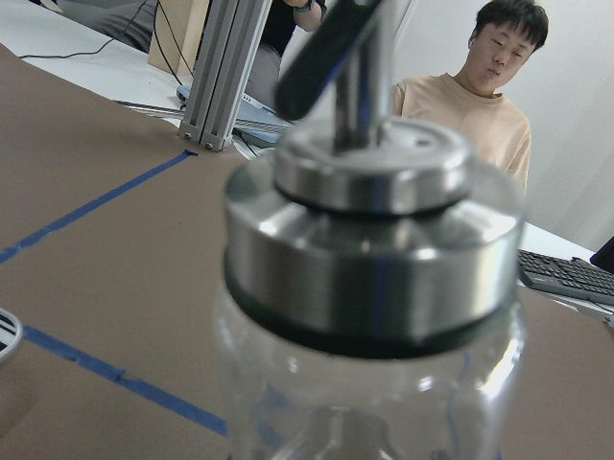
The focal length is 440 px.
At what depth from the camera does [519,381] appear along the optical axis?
42.7 centimetres

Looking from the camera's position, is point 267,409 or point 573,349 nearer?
point 267,409

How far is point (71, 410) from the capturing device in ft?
0.81

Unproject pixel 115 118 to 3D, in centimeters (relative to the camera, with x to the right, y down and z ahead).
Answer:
(-26.1, -15.0, 60.1)

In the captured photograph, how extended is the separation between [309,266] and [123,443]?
0.464 ft

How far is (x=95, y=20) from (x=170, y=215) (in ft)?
4.17

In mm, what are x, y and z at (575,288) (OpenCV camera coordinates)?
(552, 125, 916)

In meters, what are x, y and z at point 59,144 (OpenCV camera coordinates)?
(-0.275, -0.093, 0.489)

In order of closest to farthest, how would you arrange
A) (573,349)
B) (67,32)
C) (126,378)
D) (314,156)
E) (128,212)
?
(126,378) → (314,156) → (128,212) → (573,349) → (67,32)

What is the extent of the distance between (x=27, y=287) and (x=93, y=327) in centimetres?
5.6

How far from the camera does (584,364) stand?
50.0 centimetres

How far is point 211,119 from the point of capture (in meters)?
0.59

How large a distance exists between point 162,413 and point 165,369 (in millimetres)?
34

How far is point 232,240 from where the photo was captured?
32.2cm

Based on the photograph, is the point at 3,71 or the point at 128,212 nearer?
the point at 128,212

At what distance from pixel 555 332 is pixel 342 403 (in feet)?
1.36

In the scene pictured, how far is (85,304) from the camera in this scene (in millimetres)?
315

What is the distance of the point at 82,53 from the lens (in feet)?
3.62

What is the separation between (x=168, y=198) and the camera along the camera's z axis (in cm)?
47.5

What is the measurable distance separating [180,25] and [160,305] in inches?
41.17

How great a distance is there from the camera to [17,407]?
0.24 metres

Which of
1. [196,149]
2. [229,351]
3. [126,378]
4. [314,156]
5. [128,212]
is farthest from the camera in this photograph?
[196,149]

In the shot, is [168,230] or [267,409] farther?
[168,230]
